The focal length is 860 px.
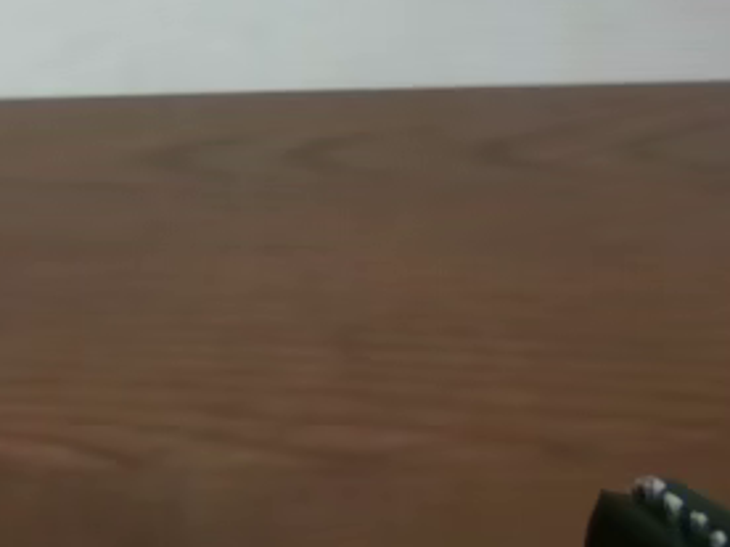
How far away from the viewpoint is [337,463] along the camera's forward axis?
326mm

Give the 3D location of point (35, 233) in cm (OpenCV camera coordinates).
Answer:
(-17.5, -2.1, 43.6)

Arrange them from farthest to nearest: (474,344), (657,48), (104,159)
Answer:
(657,48) > (104,159) > (474,344)

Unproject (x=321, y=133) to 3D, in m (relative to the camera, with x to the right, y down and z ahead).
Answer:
(-0.029, -0.090, 0.551)

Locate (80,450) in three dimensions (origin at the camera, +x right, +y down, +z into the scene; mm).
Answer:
(-108, 68, 317)

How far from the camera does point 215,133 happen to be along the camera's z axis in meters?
0.543

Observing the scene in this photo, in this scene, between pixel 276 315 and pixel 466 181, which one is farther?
pixel 466 181

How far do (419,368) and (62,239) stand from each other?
198mm

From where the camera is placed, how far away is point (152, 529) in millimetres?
292

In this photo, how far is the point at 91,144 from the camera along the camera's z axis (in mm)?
523

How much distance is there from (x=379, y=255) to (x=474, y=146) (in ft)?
0.458

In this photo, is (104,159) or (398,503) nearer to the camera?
(398,503)

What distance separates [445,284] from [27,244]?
21.2 centimetres

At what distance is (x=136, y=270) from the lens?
415mm

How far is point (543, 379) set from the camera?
0.374 metres

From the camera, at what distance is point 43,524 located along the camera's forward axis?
11.34 inches

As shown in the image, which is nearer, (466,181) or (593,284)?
(593,284)

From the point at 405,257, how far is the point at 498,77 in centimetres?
23.9

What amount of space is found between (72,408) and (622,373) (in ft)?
0.743

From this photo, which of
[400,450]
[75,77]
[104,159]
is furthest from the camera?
[75,77]

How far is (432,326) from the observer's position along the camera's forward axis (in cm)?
39.8

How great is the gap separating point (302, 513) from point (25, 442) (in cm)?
11.0

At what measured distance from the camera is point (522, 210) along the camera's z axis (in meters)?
0.486
